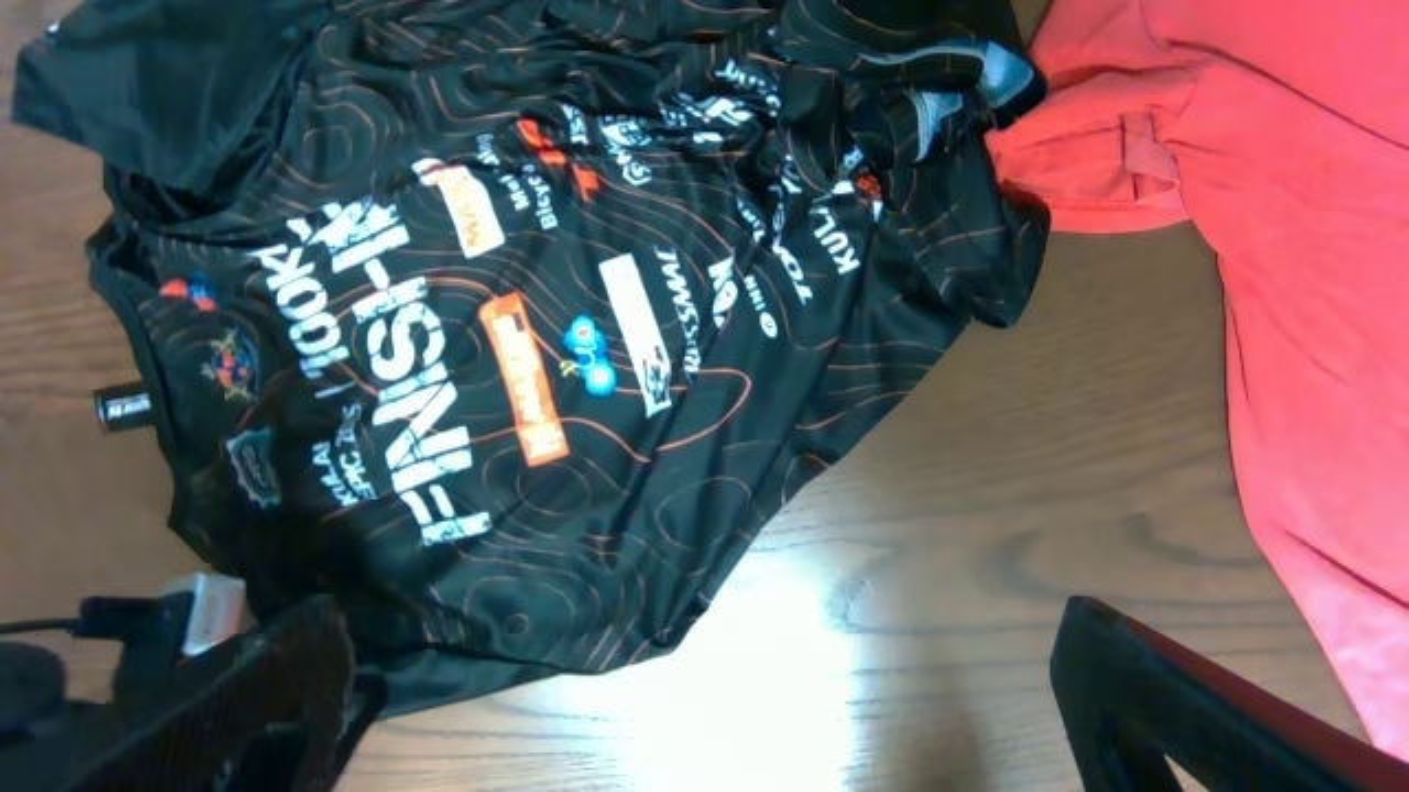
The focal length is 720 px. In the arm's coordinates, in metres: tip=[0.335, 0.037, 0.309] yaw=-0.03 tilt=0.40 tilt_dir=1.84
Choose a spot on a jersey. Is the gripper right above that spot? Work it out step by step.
Jersey: pixel (544, 256)
Spot straight below the gripper: (768, 429)
Offset right in the image ~ -0.132 m
Offset up in the image ~ 0.099 m
Image right, in the arm's axes = (cos(yaw), sin(yaw)) = (cos(-0.03), sin(-0.03)) = (1.000, -0.030)
Image up, in the arm's axes = (-sin(yaw), cos(yaw)) = (0.030, 1.000)
Move = offset right * image right + offset up * image up = -0.132 * (1.000, -0.030) + 0.099 * (0.030, 1.000) = (-0.129, 0.103) m
Goal = tip + move = (0.335, 0.037) + (-0.129, 0.103) = (0.206, 0.140) m
Distance to move = sqrt((-0.129)**2 + 0.103**2) = 0.165 m
Lined up (within 0.02 m)? 0.165 >= 0.02, so no
